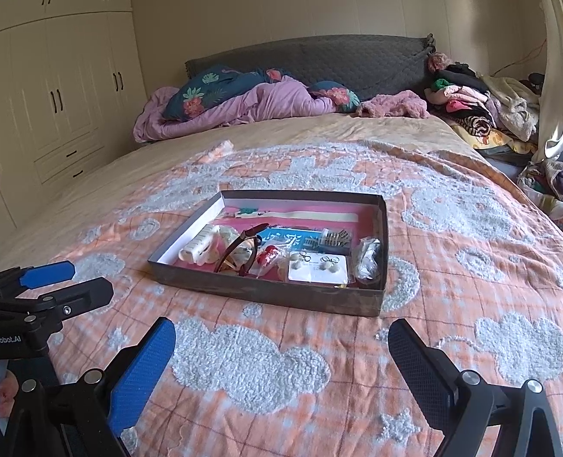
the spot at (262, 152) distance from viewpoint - 0.85 meters
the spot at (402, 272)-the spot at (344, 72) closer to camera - the spot at (402, 272)
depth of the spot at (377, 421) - 0.16 meters
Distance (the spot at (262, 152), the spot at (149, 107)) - 1.33 meters
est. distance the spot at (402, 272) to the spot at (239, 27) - 2.57 meters
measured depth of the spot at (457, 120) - 1.26 meters
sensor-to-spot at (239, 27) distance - 1.91 meters
